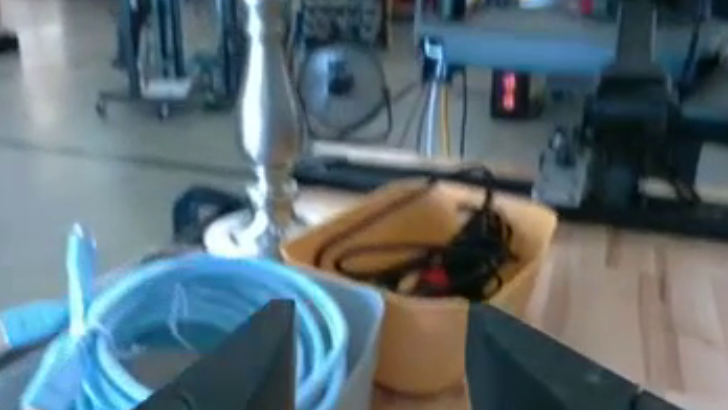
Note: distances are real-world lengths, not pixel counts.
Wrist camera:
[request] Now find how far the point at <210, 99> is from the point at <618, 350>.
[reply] roughly 12.3 ft
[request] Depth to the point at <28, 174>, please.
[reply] The point at <28, 174> sits about 10.6 ft away.
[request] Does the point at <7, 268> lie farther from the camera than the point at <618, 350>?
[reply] Yep
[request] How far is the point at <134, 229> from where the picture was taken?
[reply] The camera is 8.8 ft from the point at <134, 229>.
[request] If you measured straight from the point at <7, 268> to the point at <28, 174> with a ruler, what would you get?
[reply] roughly 3.2 ft
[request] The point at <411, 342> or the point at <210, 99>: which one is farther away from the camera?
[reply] The more distant is the point at <210, 99>.
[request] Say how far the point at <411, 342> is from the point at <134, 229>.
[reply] Looks like 8.0 ft.
